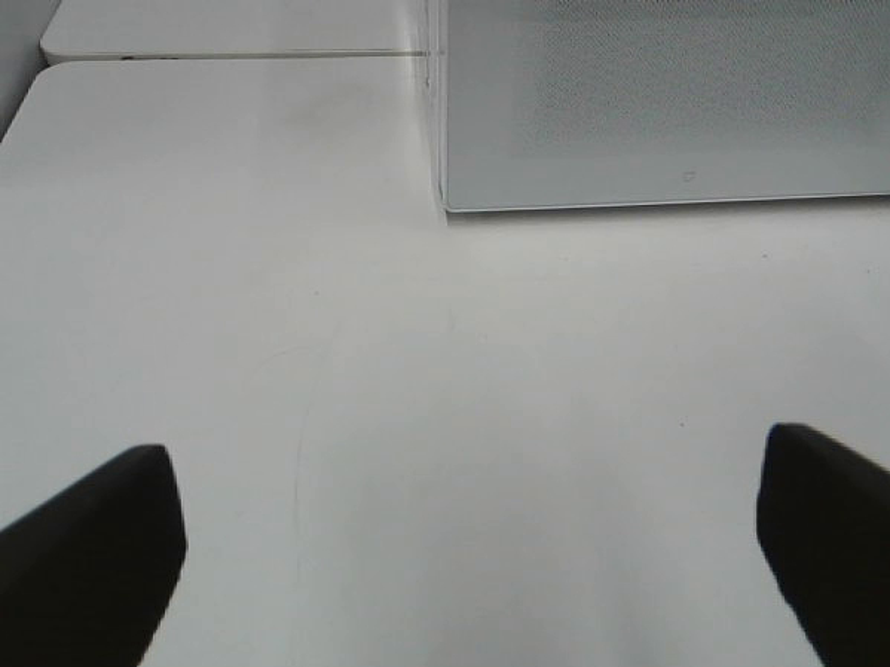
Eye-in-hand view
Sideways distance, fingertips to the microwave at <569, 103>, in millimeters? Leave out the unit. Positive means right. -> +69
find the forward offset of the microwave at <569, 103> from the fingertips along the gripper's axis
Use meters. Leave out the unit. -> 0.40
